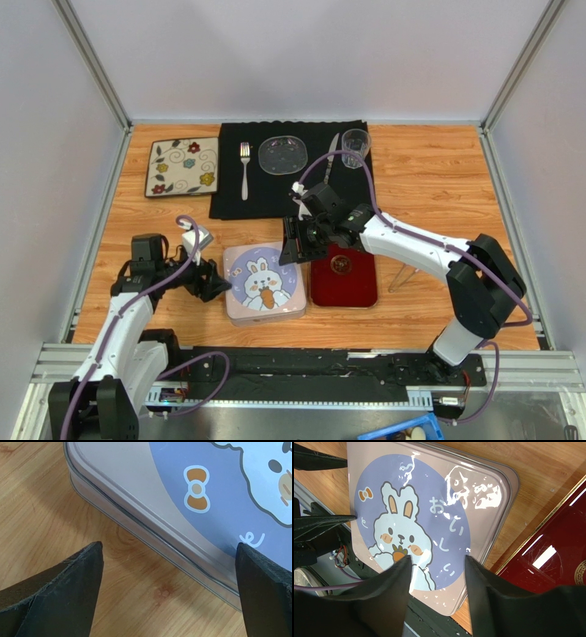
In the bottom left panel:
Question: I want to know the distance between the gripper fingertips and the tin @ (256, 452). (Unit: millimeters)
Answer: 77 millimeters

